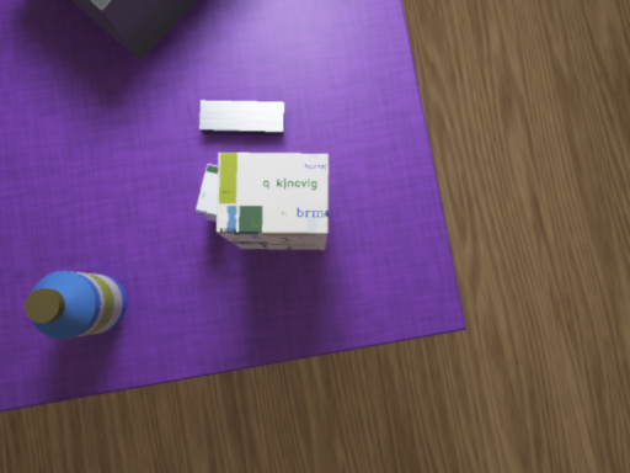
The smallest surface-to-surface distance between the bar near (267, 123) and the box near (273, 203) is 6 cm.
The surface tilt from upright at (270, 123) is 89 deg.
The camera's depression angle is 84 deg.
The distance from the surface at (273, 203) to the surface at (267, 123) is 19 cm.
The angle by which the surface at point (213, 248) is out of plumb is 90 deg.
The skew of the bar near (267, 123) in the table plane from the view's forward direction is 87 deg.
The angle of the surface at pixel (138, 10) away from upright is 0 deg.
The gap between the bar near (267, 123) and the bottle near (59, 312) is 19 cm.
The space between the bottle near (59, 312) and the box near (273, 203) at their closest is 14 cm.
